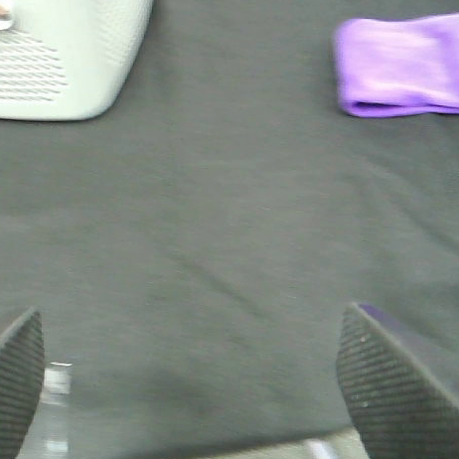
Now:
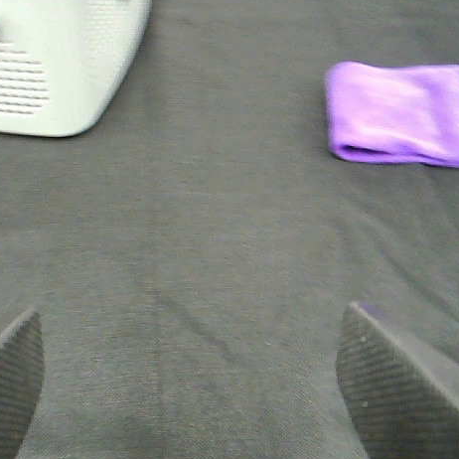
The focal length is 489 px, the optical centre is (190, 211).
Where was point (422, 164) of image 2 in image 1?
[434, 113]
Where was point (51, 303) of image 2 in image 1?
[84, 274]
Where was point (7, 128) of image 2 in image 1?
[28, 115]
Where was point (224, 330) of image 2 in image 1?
[247, 288]
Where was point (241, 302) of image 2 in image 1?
[262, 261]
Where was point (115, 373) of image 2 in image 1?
[149, 333]
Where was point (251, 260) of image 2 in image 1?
[270, 221]
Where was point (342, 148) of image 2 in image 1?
[353, 105]
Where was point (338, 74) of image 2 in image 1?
[346, 31]
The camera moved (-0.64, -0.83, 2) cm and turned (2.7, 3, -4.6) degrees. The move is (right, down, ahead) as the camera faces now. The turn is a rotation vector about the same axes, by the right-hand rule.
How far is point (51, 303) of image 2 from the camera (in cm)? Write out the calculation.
Match in image 1: (84, 274)
Lens distortion: small
Without the rotation = (84, 274) rotated by (-2.7, -3, 4.6) degrees = (50, 289)
Shift in y = 289 - 303 = -14 px
Pixels from centre = 289 - 211 = 78 px
Depth = (focal length * move down - pixels from centre * move ahead) / shift = (489 * (-0.83) - 78 * 2) / (-14) = (-405.87 - 156) / (-14) = -561.87 / (-14) = 40.1 cm
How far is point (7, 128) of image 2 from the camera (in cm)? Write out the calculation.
Match in image 1: (28, 115)
Lens distortion: small
Without the rotation = (28, 115) rotated by (-2.7, -3, 4.6) degrees = (8, 123)
Shift in y = 123 - 128 = -5 px, too small to triangulate
Depth ~ 51.0 cm
